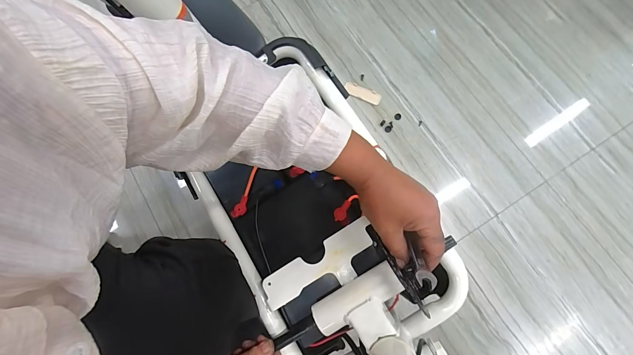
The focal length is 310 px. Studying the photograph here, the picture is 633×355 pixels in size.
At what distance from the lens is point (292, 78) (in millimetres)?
281

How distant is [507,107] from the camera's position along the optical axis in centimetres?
75.5

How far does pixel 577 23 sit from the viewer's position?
32.37 inches

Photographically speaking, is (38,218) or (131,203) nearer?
(38,218)

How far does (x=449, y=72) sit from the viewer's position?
0.780 meters

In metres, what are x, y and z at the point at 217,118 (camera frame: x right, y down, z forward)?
(-0.087, -0.052, 0.271)

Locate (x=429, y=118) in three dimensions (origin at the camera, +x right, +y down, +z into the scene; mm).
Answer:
(278, -145, 754)

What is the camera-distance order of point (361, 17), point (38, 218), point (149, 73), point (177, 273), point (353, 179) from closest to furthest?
point (38, 218), point (149, 73), point (177, 273), point (353, 179), point (361, 17)

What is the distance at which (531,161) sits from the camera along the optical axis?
71.6 centimetres

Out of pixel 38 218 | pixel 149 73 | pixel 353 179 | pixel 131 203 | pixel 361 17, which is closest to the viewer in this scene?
pixel 38 218

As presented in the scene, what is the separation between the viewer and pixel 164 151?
26.8 centimetres

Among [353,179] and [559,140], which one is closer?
[353,179]

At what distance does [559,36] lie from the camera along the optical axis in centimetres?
80.5

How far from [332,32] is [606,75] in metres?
0.703

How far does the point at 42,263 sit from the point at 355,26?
2.668 ft

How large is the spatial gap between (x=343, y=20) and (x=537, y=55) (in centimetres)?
51.1

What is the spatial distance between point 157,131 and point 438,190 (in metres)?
0.612

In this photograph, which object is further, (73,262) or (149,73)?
(149,73)

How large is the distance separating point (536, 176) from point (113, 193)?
31.97 inches

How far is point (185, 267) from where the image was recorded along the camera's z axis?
0.921ft

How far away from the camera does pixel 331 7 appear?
816mm

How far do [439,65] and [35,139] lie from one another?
0.817 m

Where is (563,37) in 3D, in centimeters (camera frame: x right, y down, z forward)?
(65.0, -36.8, 80.7)
